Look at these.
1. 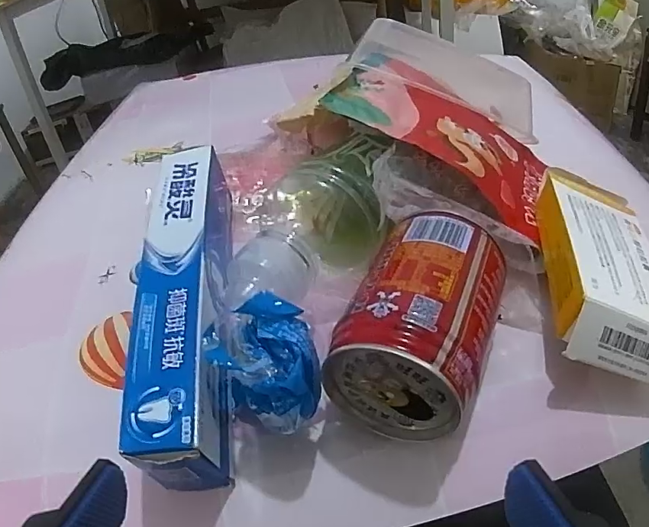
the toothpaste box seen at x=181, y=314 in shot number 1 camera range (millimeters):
195
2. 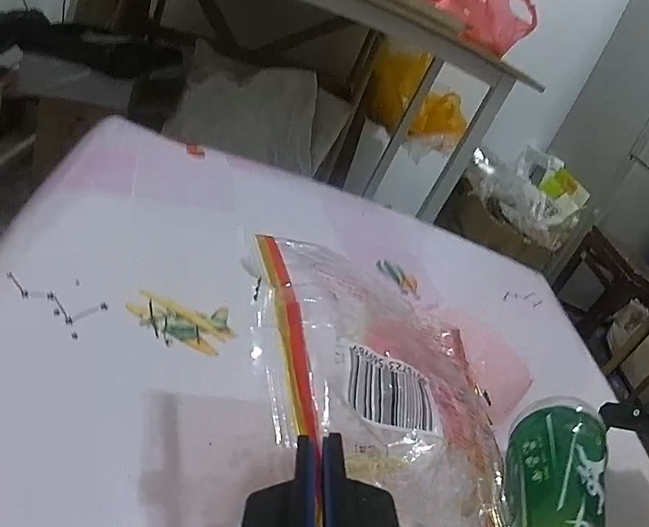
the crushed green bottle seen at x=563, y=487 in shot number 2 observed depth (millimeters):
201
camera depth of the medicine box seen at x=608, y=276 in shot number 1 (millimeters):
194
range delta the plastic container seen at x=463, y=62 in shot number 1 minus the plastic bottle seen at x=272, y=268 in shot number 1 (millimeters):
96
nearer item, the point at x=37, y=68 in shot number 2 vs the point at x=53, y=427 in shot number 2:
point at x=53, y=427 in shot number 2
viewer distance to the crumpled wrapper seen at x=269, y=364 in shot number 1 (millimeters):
166
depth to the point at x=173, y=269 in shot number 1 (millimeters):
214
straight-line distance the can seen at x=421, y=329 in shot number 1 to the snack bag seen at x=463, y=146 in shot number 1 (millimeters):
149
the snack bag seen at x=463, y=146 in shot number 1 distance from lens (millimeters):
266
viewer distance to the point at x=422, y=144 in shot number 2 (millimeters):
1712
